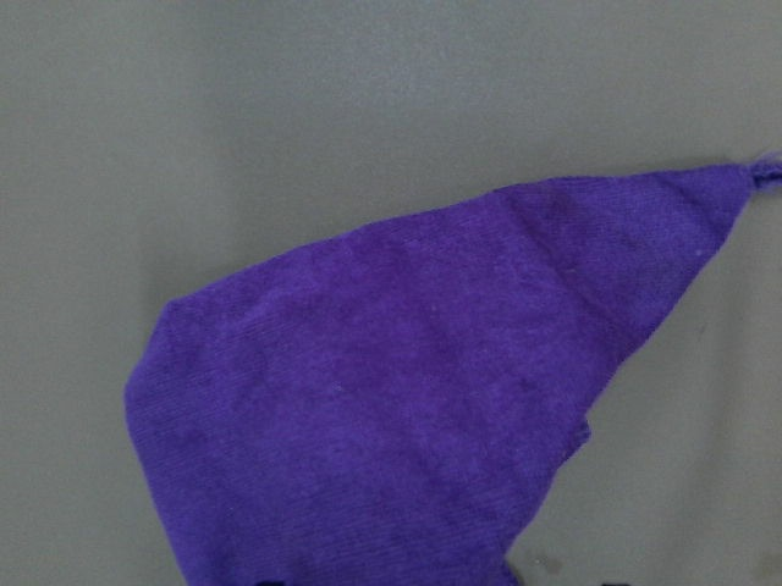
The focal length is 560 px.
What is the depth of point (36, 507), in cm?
19.7
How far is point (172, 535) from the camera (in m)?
0.161
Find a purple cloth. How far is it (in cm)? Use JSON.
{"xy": [357, 412], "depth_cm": 14.9}
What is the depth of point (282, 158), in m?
0.186
